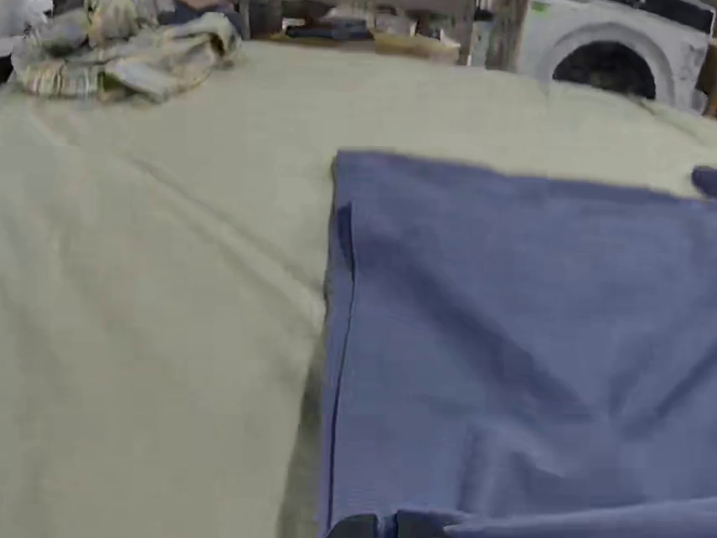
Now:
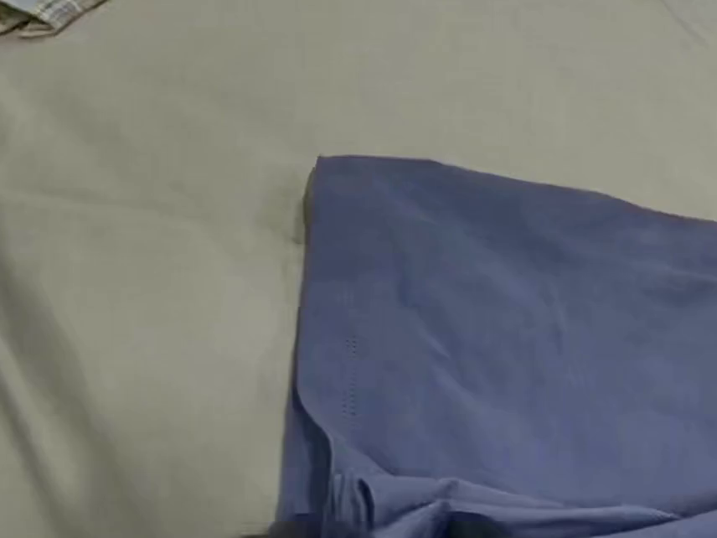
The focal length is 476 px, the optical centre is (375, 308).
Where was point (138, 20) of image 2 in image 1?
[214, 102]
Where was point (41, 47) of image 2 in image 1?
[142, 113]
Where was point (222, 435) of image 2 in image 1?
[305, 233]
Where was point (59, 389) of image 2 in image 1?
[217, 222]
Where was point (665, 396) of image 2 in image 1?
[517, 232]
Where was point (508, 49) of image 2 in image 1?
[436, 121]
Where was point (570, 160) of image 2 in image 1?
[468, 162]
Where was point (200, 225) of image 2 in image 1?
[283, 177]
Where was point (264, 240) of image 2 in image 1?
[316, 182]
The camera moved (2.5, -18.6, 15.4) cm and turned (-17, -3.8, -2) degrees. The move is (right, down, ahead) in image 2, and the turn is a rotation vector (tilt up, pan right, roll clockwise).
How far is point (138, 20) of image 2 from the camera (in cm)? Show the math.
Match in image 1: (214, 102)
Lens distortion: too large to triangulate
Depth by eye: about 28.6 cm
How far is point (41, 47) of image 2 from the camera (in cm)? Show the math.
Match in image 1: (142, 113)
Lens distortion: too large to triangulate
Depth by eye: about 26.8 cm
